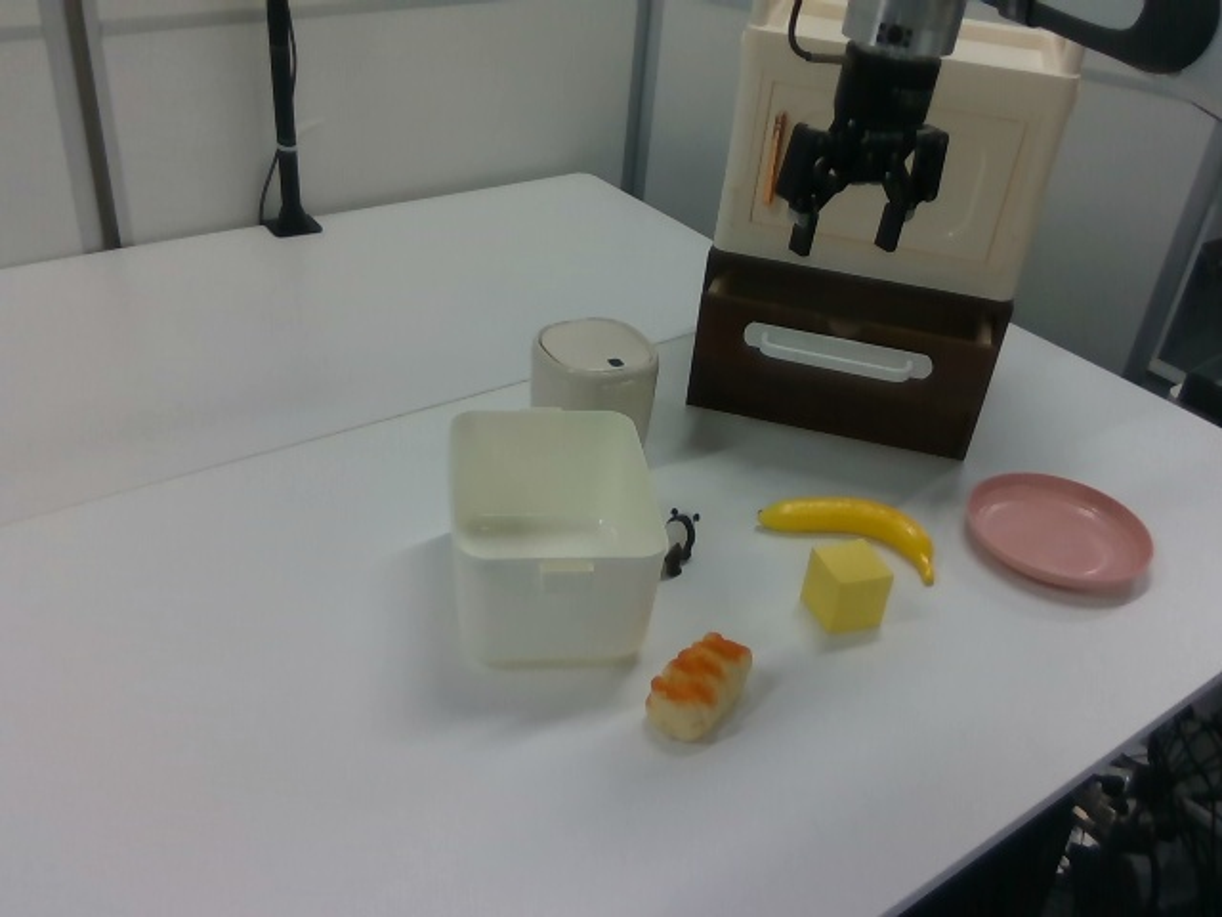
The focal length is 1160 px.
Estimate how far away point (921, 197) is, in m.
0.994
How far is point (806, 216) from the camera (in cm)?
95.3
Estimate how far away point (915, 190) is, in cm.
99.5
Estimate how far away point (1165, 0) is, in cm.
62.6
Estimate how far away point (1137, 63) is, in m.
0.653
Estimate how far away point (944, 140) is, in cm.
96.7
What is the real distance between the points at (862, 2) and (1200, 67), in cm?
30.2
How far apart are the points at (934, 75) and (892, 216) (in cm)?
13.4
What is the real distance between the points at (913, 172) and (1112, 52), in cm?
34.1
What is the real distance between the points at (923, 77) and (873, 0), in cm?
7.0
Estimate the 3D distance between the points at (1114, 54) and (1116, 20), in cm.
1.8
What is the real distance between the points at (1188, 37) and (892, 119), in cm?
29.4
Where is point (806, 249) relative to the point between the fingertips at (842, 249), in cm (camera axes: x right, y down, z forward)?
-3.6, 0.6, -3.2
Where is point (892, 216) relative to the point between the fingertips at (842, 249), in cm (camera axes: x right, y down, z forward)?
4.3, -2.8, 0.3
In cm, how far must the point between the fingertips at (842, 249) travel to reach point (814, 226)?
5.3
